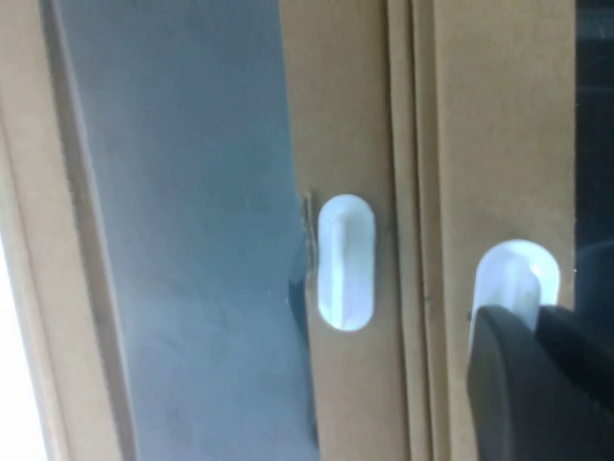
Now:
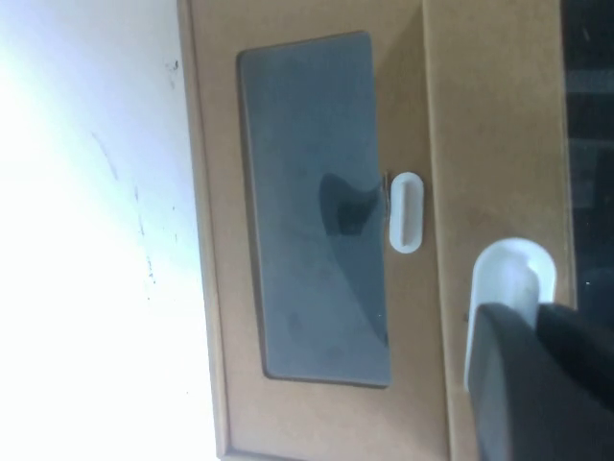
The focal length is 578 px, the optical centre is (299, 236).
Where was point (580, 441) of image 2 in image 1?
on the gripper
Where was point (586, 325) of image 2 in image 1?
on the gripper
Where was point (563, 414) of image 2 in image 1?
on the gripper
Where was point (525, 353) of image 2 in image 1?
on the gripper
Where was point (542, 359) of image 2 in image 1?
on the gripper
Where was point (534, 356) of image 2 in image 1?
on the gripper
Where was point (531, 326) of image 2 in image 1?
on the gripper
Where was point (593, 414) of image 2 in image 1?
on the gripper
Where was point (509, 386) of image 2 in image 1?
on the gripper
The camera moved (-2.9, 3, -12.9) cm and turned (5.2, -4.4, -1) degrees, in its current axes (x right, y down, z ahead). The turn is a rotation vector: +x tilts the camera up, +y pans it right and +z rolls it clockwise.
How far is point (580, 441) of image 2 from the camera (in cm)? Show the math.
Same point in image 1: it moves with the camera, so can't triangulate
Estimated depth ≈ 6.1 cm
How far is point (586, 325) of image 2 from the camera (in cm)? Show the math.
Same point in image 1: it moves with the camera, so can't triangulate
Estimated depth ≈ 10.1 cm
